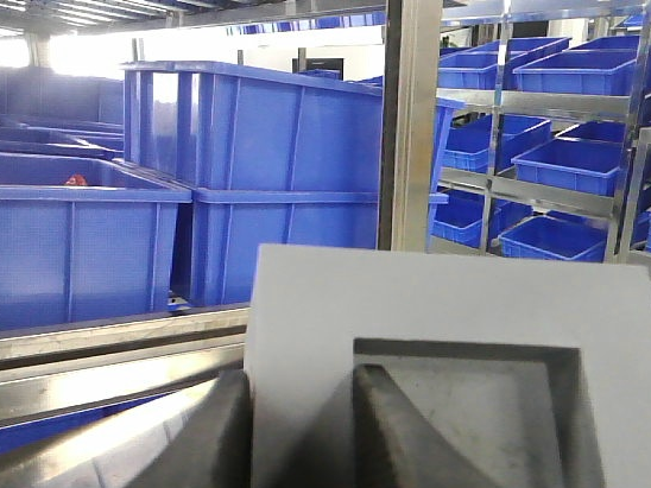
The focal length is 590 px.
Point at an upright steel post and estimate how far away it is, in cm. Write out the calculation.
Pixel: (409, 120)
Edges: (383, 124), (432, 126)
Size in pixels = √((432 − 383)² + (126 − 124)²) = 49 px
Actual size ≈ 6.8 cm
Distance from the camera = focal length × actual size / size in pixels = 590 × 6.8 / 49 = 81.9 cm
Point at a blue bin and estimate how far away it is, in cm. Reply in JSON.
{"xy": [55, 255], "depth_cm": 67.0}
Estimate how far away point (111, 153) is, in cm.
110.2
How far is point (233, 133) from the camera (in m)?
0.767
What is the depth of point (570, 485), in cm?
13.4
